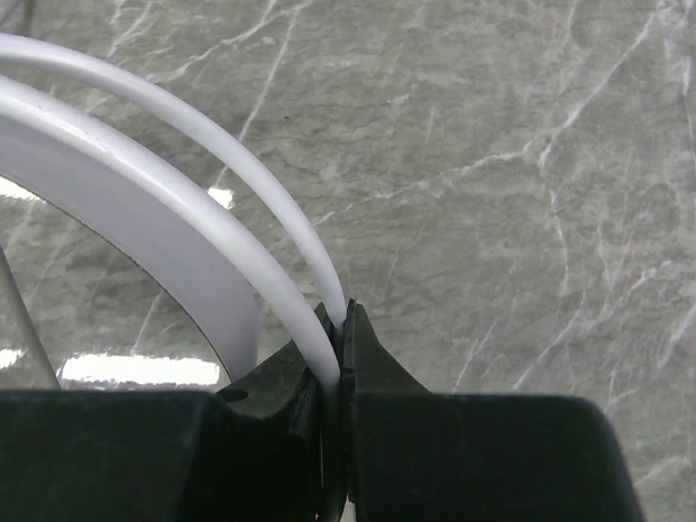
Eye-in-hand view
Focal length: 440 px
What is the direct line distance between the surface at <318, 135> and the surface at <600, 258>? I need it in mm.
around 245 millimeters

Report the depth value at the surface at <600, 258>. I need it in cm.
around 35.1 centimeters

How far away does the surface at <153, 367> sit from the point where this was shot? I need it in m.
around 0.317 meters

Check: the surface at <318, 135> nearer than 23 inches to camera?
yep

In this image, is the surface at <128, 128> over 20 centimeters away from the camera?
yep

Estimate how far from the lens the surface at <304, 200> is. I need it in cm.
around 32.6 centimeters

